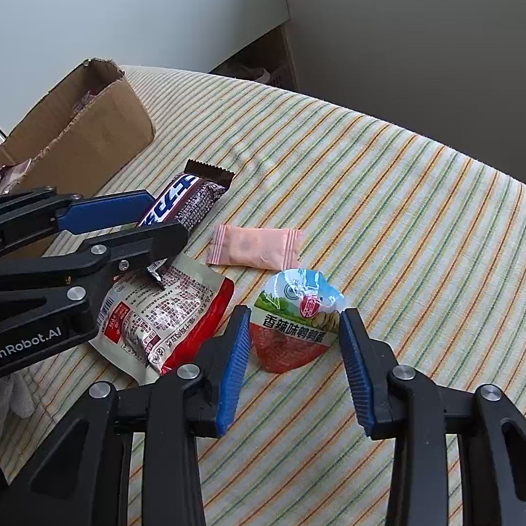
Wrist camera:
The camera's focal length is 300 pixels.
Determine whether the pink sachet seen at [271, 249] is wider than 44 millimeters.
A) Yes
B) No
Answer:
B
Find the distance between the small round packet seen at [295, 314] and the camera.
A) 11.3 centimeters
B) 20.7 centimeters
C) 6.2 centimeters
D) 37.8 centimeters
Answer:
A
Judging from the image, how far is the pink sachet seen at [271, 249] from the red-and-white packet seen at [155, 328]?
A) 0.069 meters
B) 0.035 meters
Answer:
A
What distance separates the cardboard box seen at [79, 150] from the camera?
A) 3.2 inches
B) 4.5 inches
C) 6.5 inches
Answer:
C
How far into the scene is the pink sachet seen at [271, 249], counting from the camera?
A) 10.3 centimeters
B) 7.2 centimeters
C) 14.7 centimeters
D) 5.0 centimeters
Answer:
C
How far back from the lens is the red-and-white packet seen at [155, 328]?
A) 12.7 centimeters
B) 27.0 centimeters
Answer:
A
